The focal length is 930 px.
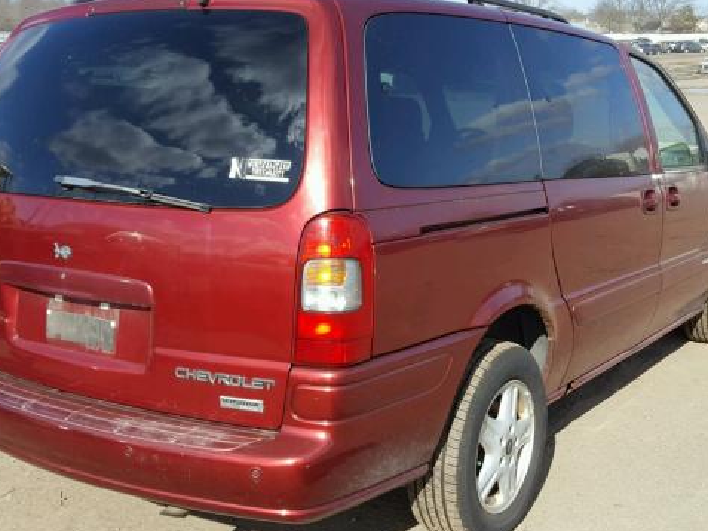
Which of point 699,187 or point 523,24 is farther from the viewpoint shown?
point 699,187

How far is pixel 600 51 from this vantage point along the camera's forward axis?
4.61m

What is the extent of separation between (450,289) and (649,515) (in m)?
1.46

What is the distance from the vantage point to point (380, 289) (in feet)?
9.31

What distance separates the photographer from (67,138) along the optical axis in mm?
3139

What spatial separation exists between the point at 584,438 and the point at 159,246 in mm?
2617

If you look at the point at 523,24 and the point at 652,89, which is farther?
the point at 652,89

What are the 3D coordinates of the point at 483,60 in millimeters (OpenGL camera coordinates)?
(494, 786, -3582)

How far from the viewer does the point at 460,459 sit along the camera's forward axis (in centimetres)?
328

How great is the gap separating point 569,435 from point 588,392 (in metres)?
0.73

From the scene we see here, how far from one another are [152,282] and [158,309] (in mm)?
85

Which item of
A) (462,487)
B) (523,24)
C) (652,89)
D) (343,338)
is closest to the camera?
(343,338)

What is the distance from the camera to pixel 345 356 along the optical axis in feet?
9.06

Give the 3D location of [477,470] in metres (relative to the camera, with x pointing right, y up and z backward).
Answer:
(0.46, -0.76, -3.46)

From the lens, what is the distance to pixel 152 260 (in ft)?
9.54

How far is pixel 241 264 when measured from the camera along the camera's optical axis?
2802 mm

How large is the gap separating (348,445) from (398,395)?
25 cm

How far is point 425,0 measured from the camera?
340 cm

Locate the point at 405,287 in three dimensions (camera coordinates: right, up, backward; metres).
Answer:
(0.16, -0.07, -2.93)

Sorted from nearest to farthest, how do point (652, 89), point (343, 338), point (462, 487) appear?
point (343, 338) < point (462, 487) < point (652, 89)

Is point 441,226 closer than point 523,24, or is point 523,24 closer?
point 441,226

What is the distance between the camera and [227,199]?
2823mm

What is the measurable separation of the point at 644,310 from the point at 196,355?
2.73m
